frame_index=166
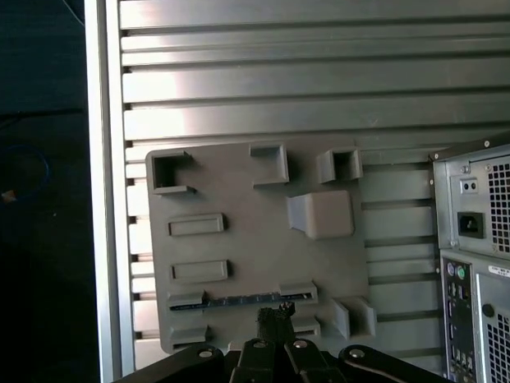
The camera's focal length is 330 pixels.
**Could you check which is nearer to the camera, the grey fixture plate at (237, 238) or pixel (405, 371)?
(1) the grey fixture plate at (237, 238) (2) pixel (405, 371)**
(2) pixel (405, 371)

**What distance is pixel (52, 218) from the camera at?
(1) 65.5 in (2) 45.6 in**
(2) 45.6 in

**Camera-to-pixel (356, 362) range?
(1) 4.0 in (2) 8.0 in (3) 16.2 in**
(1) 4.0 in

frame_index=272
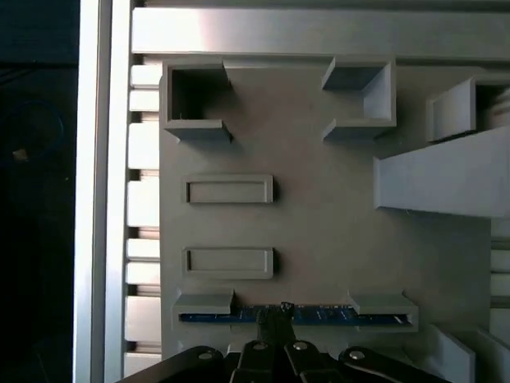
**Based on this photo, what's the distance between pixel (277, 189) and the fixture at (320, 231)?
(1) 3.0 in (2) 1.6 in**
(2) 1.6 in

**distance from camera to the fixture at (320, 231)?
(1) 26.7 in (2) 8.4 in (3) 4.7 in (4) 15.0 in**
(2) 8.4 in

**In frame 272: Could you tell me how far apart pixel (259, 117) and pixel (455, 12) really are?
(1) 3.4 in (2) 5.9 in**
(2) 5.9 in

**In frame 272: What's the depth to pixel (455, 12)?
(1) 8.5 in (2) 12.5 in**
(1) 8.5 in

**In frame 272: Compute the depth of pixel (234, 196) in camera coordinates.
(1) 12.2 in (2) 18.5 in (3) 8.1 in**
(3) 8.1 in

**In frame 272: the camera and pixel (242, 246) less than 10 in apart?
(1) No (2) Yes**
(2) Yes

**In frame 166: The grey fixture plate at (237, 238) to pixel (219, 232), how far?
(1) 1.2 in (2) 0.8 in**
(2) 0.8 in

